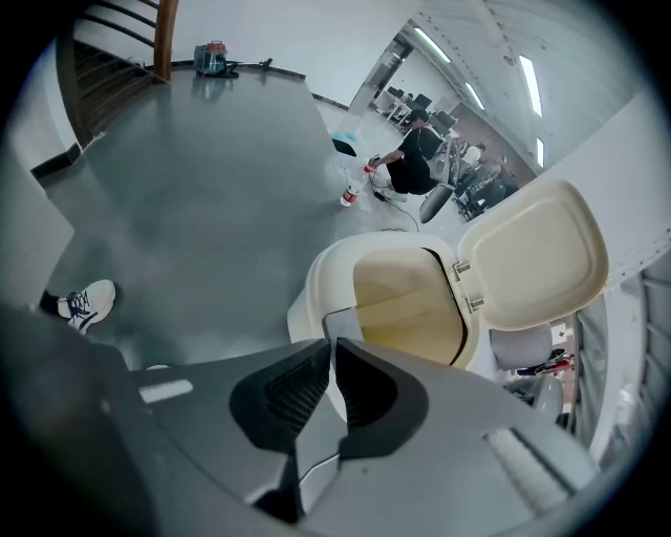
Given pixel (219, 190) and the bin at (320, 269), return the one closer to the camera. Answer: bin at (320, 269)
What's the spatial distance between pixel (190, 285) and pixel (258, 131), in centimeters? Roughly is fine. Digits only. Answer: 94
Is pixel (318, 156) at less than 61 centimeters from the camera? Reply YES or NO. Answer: NO
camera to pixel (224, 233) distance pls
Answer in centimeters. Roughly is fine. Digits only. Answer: 46
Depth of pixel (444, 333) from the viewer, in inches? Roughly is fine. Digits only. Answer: 10
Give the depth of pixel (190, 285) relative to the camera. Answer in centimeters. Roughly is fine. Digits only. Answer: 36
